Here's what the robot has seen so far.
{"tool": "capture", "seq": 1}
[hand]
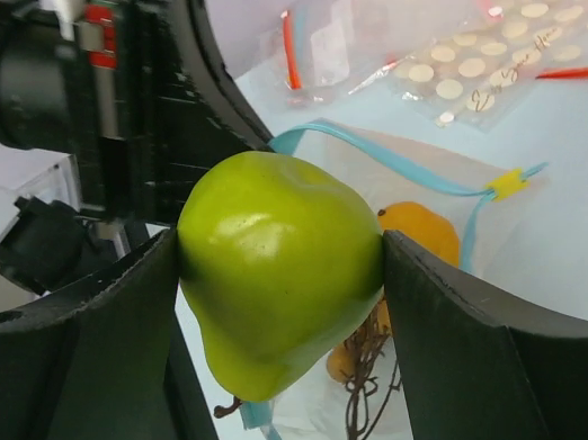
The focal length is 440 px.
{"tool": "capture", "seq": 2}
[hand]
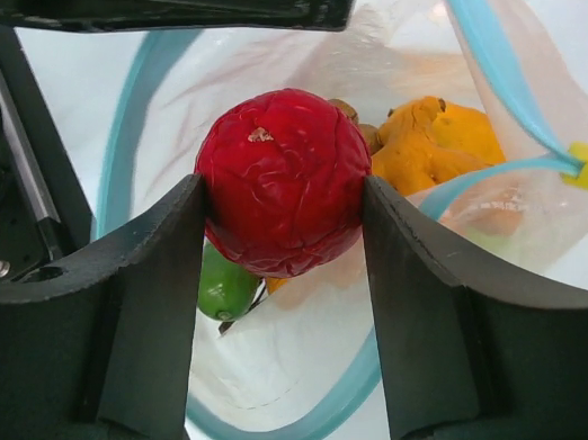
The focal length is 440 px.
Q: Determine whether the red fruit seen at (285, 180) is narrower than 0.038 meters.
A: no
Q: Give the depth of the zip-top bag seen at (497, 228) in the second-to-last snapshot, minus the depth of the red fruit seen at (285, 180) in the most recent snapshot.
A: 0.263 meters
